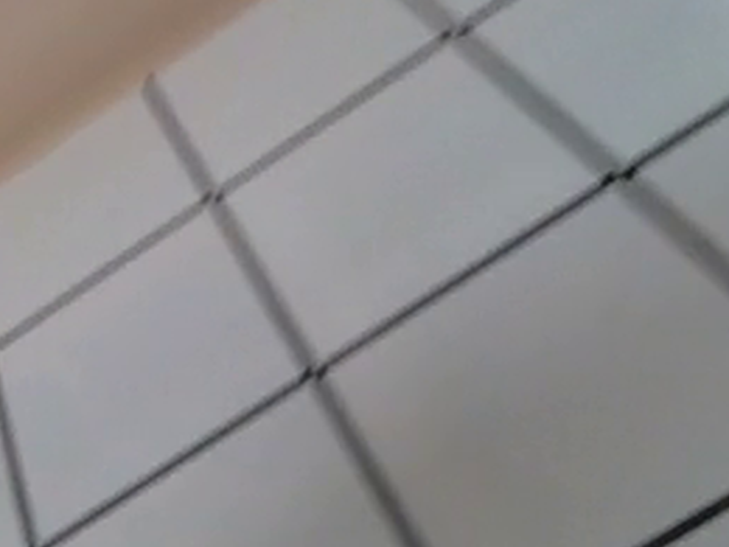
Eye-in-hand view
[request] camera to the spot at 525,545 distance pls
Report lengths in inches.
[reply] 10.2 inches.
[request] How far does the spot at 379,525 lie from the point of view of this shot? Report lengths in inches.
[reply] 11.0 inches.
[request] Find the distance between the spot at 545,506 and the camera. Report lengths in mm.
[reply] 264 millimetres.
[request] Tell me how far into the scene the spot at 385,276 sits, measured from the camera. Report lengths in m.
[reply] 0.336 metres.
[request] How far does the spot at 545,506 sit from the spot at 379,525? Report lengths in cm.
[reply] 4.1 centimetres.
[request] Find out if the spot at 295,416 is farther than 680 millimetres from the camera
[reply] No.
